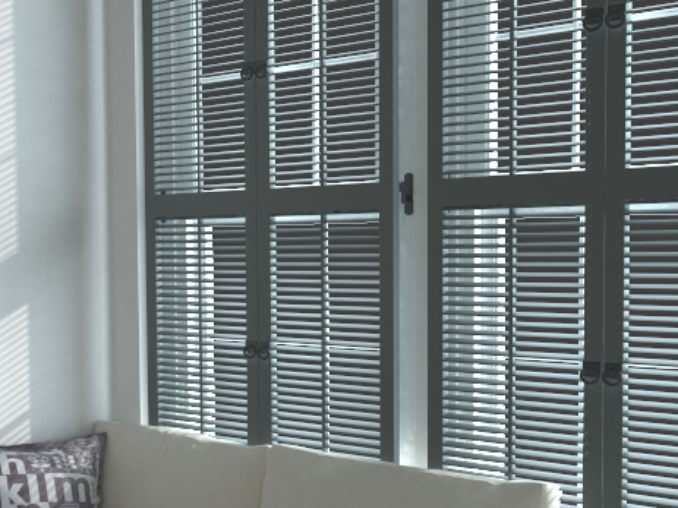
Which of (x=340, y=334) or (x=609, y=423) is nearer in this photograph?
(x=609, y=423)

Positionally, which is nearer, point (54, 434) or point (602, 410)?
point (602, 410)

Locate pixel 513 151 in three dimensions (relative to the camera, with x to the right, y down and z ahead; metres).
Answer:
(0.35, -0.20, 2.64)

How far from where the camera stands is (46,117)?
3.42 m

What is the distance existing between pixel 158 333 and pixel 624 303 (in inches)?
54.6

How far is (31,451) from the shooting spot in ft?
10.8

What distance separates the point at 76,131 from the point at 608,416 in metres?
1.71

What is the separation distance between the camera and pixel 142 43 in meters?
3.44

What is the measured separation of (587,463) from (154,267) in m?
1.37

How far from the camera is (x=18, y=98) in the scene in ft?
11.0

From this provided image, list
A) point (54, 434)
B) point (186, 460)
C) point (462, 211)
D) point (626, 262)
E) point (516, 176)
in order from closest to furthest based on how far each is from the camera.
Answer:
point (626, 262) < point (516, 176) < point (462, 211) < point (186, 460) < point (54, 434)

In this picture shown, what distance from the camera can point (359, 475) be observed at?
2.83m

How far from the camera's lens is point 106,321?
11.7 ft

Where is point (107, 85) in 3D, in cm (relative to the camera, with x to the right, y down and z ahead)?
(-63, -46, 357)

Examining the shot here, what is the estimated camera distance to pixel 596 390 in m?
2.50

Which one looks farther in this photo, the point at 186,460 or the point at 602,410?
the point at 186,460

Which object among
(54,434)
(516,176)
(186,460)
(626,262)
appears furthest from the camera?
(54,434)

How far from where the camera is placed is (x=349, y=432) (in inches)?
116

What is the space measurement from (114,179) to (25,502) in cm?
94

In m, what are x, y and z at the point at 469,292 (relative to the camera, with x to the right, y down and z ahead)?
(0.27, 0.08, 2.73)

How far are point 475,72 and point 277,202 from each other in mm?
622

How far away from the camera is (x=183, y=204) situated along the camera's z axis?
3331 mm

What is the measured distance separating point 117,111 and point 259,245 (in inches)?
27.1
